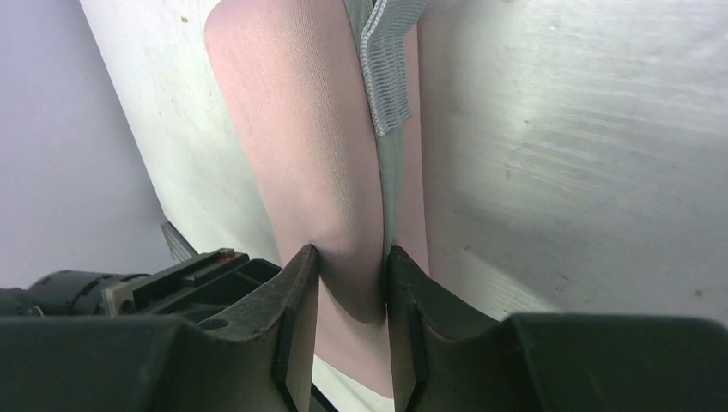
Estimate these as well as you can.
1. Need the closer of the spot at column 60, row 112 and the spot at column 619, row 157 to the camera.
the spot at column 619, row 157
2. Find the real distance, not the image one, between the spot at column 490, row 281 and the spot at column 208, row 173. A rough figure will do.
32 centimeters
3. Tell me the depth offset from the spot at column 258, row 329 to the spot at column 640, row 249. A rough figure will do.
4 centimeters
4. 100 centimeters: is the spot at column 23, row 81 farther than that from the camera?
nope
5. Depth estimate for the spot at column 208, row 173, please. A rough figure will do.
38 centimeters
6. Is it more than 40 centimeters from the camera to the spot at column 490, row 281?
nope
